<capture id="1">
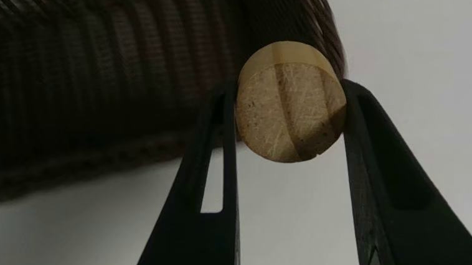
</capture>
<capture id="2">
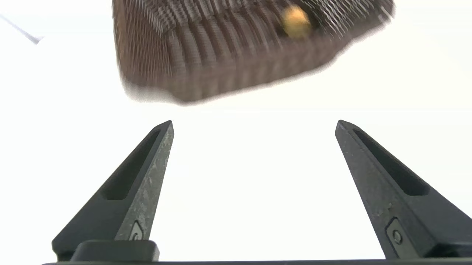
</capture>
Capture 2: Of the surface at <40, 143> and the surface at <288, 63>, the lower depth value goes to the surface at <288, 63>.
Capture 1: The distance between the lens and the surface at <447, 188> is 13 inches.
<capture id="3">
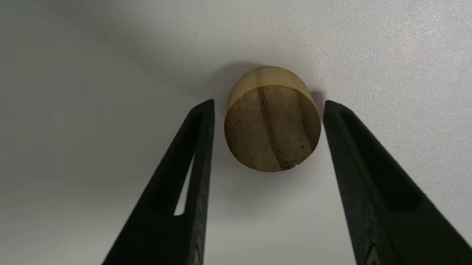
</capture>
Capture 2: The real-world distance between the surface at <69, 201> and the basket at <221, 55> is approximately 12 inches.
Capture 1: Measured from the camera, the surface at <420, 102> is 13 inches away.
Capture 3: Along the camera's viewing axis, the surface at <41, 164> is 6 inches out.
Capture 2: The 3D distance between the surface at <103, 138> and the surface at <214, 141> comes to 7 inches.
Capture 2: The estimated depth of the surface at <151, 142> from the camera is 4 inches.
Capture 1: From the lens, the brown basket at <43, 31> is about 14 inches away.
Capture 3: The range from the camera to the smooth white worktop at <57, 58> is 5 inches.
